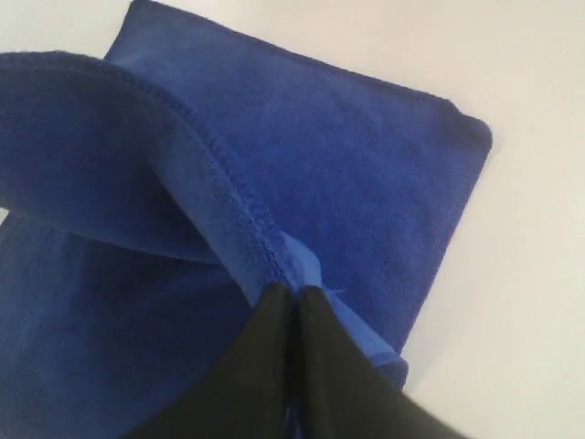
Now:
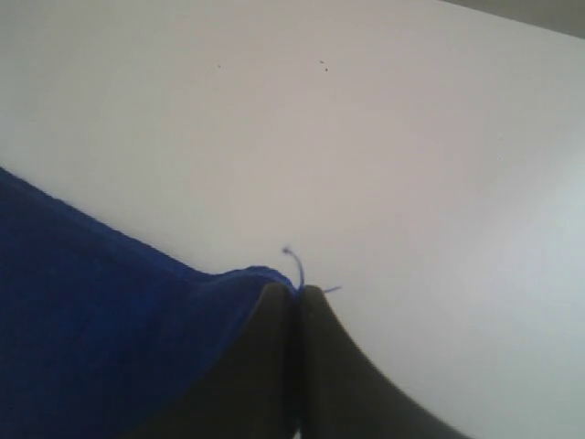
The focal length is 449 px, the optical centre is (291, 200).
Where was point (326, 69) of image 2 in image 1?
out of view
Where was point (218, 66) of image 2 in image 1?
out of view
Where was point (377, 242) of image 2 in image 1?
out of view
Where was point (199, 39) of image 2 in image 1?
out of view
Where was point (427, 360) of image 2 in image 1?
out of view
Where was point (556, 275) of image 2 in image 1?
out of view
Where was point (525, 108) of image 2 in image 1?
out of view
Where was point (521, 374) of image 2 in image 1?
out of view
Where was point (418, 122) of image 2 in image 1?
out of view
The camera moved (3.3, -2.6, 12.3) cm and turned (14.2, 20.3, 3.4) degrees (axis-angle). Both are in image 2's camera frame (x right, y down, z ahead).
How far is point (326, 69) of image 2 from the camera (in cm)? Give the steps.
Same point in image 1: out of view, so can't triangulate
Estimated depth ≈ 27.1 cm
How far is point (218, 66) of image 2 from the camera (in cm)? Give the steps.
Same point in image 1: out of view, so can't triangulate
Estimated depth ≈ 26.4 cm
